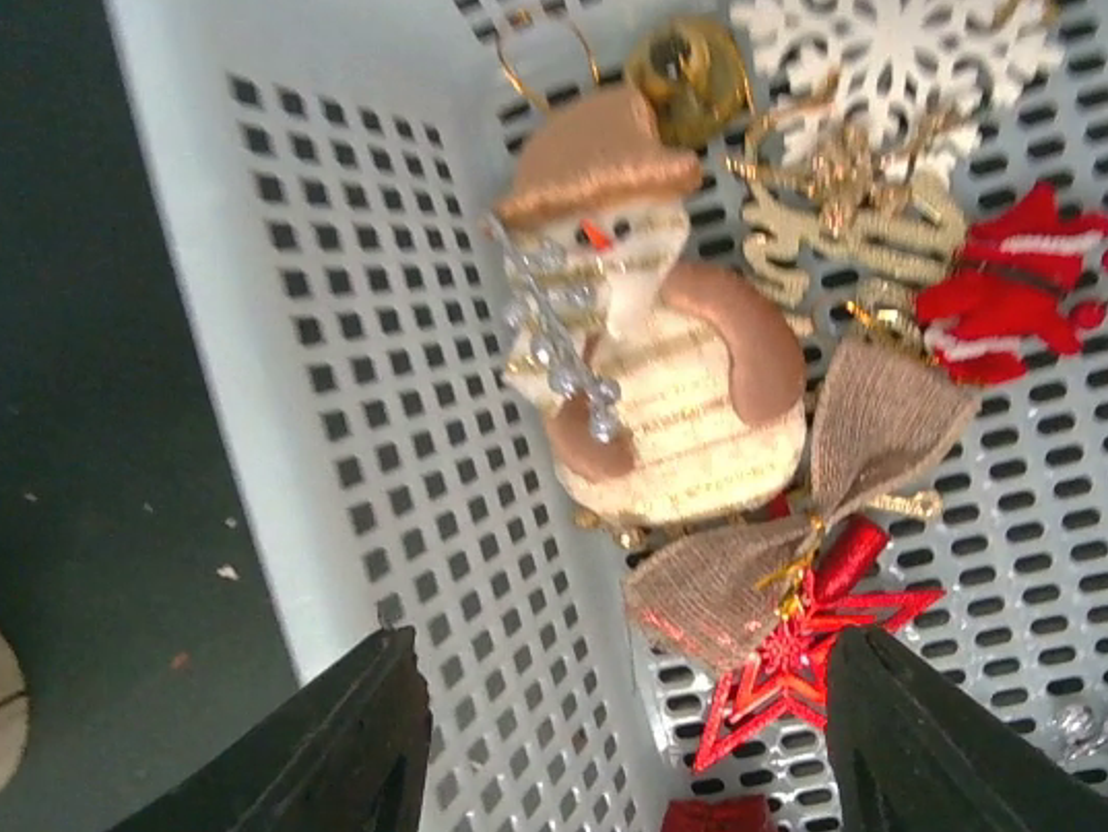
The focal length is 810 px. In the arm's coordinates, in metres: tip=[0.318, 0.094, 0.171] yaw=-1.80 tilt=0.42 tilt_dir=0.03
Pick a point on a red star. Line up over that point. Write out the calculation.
Red star: at (780, 682)
Going straight down, the gripper lands at: (680, 480)
Gap right in the image ≈ 0.030 m
Gap up in the image ≈ -0.061 m
Image right, in the arm's axes = (cos(yaw), sin(yaw)) = (cos(-1.80), sin(-1.80)) = (-0.227, -0.974)
Image up, in the arm's axes = (-sin(yaw), cos(yaw)) = (0.974, -0.227)
Move = gap right × image right + gap up × image up = 0.030 × (-0.227, -0.974) + (-0.061) × (0.974, -0.227) = (-0.066, -0.015) m
Goal = tip + move = (0.318, 0.094) + (-0.066, -0.015) = (0.252, 0.079) m
Distance to move = √((-0.066)² + (-0.015)²) = 0.068 m
Lined up before the move (within 0.02 m)? 0.068 ≥ 0.02, so no
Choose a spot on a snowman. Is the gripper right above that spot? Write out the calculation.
Snowman: at (665, 385)
Going straight down, the gripper lands at: (680, 480)
Gap right in the image ≈ -0.004 m
Gap up in the image ≈ 0.027 m
Image right, in the arm's axes = (cos(yaw), sin(yaw)) = (cos(-1.80), sin(-1.80)) = (-0.227, -0.974)
Image up, in the arm's axes = (-sin(yaw), cos(yaw)) = (0.974, -0.227)
Move = gap right × image right + gap up × image up = -0.004 × (-0.227, -0.974) + 0.027 × (0.974, -0.227) = (0.027, -0.002) m
Goal = tip + move = (0.318, 0.094) + (0.027, -0.002) = (0.345, 0.092) m
Distance to move = √(0.027² + (-0.002)²) = 0.027 m
Lined up (within 0.02 m)? 0.027 ≥ 0.02, so no
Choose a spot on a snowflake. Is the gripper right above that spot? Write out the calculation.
Snowflake: at (904, 3)
Going straight down, the gripper lands at: (680, 480)
Gap right in the image ≈ 0.060 m
Gap up in the image ≈ 0.128 m
Image right, in the arm's axes = (cos(yaw), sin(yaw)) = (cos(-1.80), sin(-1.80)) = (-0.227, -0.974)
Image up, in the arm's axes = (-sin(yaw), cos(yaw)) = (0.974, -0.227)
Move = gap right × image right + gap up × image up = 0.060 × (-0.227, -0.974) + 0.128 × (0.974, -0.227) = (0.111, -0.087) m
Goal = tip + move = (0.318, 0.094) + (0.111, -0.087) = (0.429, 0.007) m
Distance to move = √(0.111² + (-0.087)²) = 0.141 m
Lined up (within 0.02 m)? 0.141 ≥ 0.02, so no
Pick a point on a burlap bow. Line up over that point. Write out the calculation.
Burlap bow: at (890, 416)
Going straight down, the gripper lands at: (680, 480)
Gap right in the image ≈ 0.058 m
Gap up in the image ≈ 0.019 m
Image right, in the arm's axes = (cos(yaw), sin(yaw)) = (cos(-1.80), sin(-1.80)) = (-0.227, -0.974)
Image up, in the arm's axes = (-sin(yaw), cos(yaw)) = (0.974, -0.227)
Move = gap right × image right + gap up × image up = 0.058 × (-0.227, -0.974) + 0.019 × (0.974, -0.227) = (0.005, -0.061) m
Goal = tip + move = (0.318, 0.094) + (0.005, -0.061) = (0.323, 0.033) m
Distance to move = √(0.005² + (-0.061)²) = 0.061 m
Lined up before the move (within 0.02 m)? 0.061 ≥ 0.02, so no
